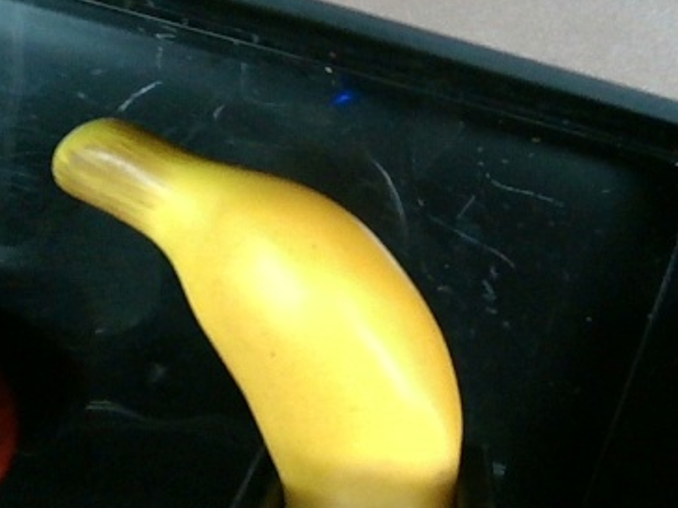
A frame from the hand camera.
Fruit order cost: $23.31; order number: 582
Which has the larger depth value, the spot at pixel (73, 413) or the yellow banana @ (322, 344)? the spot at pixel (73, 413)
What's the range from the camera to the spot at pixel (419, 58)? 17.6 centimeters
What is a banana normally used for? Eating as a snack.
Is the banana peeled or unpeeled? The banana is unpeeled.
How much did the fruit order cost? $23.31
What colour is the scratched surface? The scratched surface is black.
